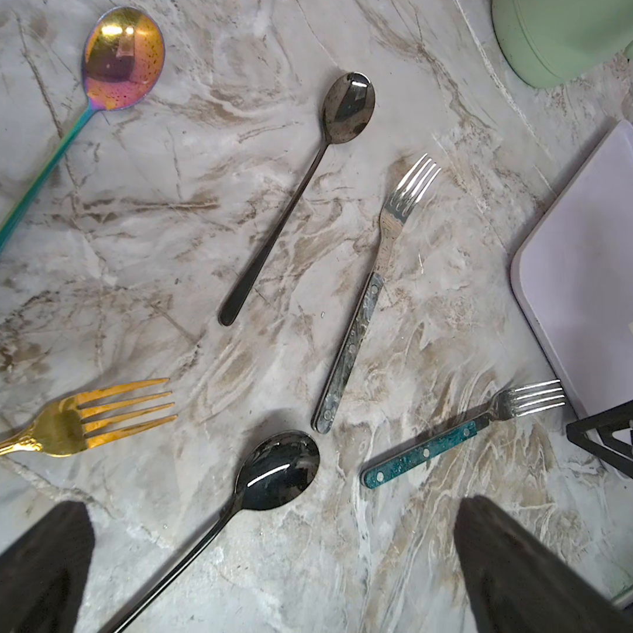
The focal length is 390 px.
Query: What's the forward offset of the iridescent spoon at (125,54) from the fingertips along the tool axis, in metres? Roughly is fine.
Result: approx. 0.18 metres
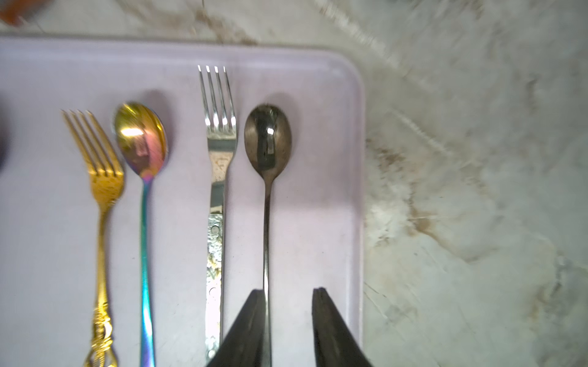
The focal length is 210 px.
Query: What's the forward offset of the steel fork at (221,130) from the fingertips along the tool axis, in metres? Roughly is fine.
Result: approx. 0.11 metres
